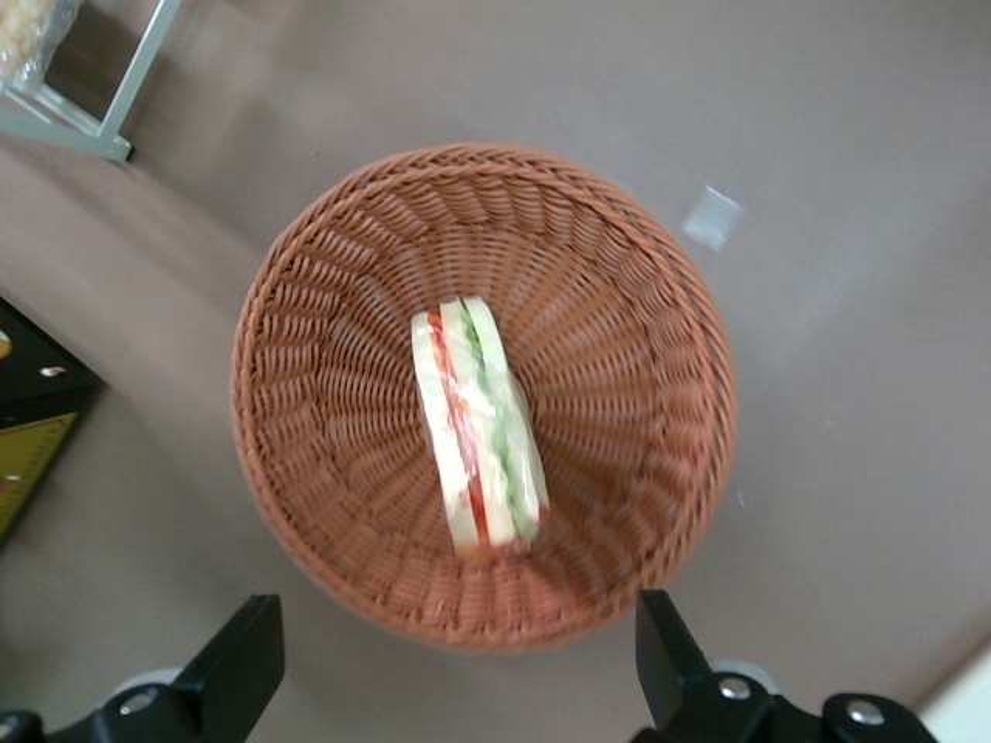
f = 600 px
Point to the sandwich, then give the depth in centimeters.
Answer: (x=476, y=426), 31 centimetres
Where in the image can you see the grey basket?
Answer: I can't find the grey basket in this picture.
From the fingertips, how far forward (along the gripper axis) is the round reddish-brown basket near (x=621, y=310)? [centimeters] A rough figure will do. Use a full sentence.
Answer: Counting only the direction the gripper points, the round reddish-brown basket near (x=621, y=310) is ahead of the jaw tips by 22 centimetres.
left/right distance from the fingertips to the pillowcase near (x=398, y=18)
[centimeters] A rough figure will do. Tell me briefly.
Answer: The camera can't see the pillowcase from here.
